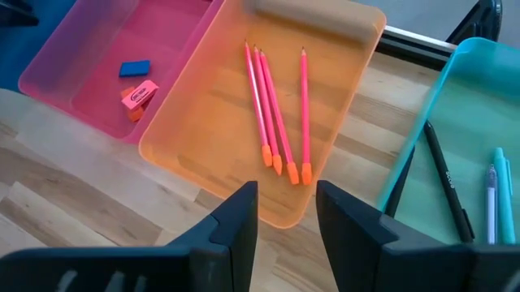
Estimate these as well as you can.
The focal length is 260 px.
Lateral offset, tool tip to the teal pen at (500, 162)?

243 millimetres to the right

How close are the fingertips to the pink pencil at (266, 149), distance-wise?

211 millimetres

For alignment with the orange bin at (201, 138), is a left correction of the hand required? (Y/N)

Y

which direction should the robot hand go, and how much, to face the blue eraser at (132, 68) straight on

205 millimetres to the left, 29 millimetres up

Please say distance from gripper finger tip until the red-orange eraser at (305, 166).

202 millimetres

What is the remaining forward travel for the fingers to reach the teal pen at (500, 162)?

161 millimetres

